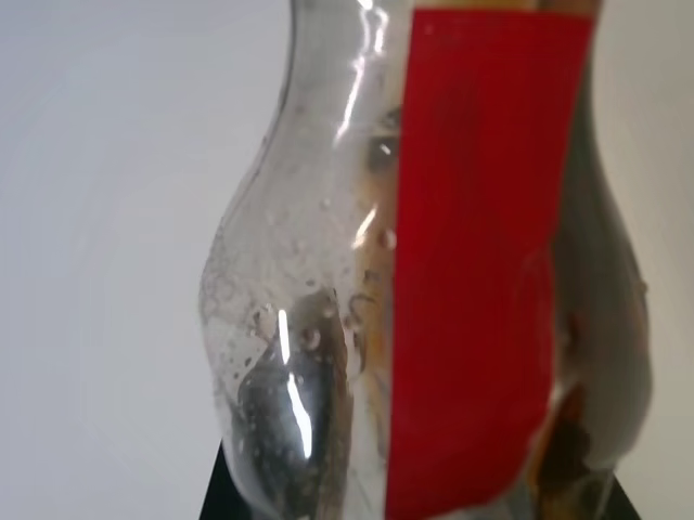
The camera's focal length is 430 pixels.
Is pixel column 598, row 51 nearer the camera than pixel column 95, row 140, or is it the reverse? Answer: pixel column 598, row 51
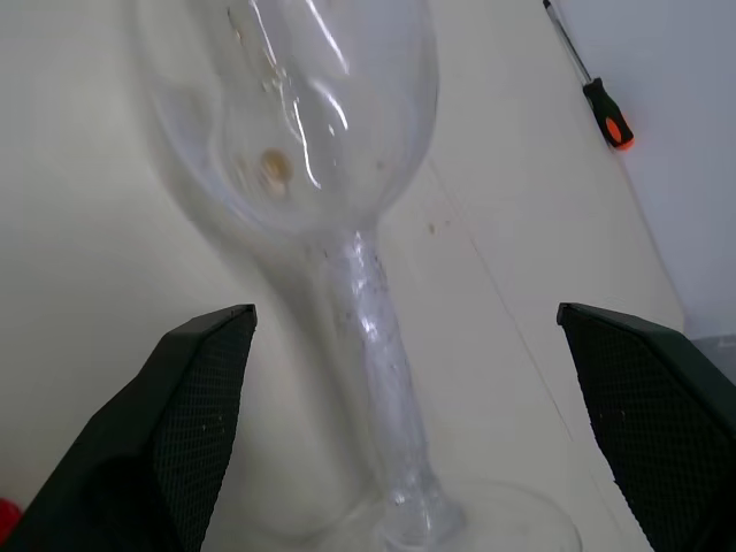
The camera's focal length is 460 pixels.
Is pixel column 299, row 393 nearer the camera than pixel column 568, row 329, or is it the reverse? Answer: pixel column 568, row 329
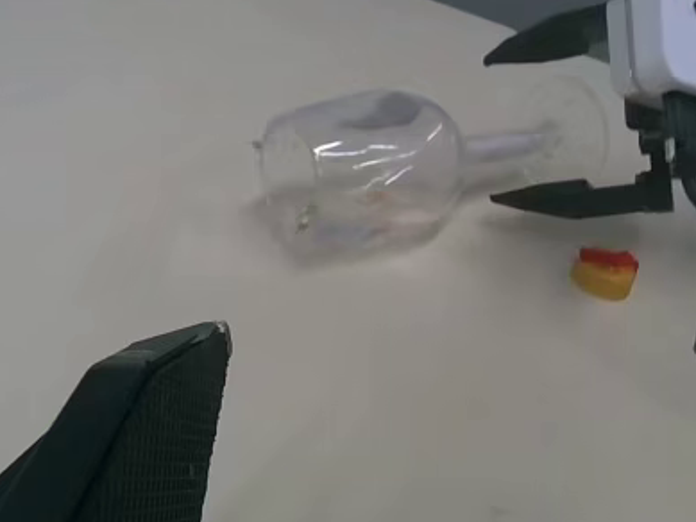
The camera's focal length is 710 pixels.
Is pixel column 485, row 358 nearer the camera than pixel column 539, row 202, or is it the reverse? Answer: pixel column 485, row 358
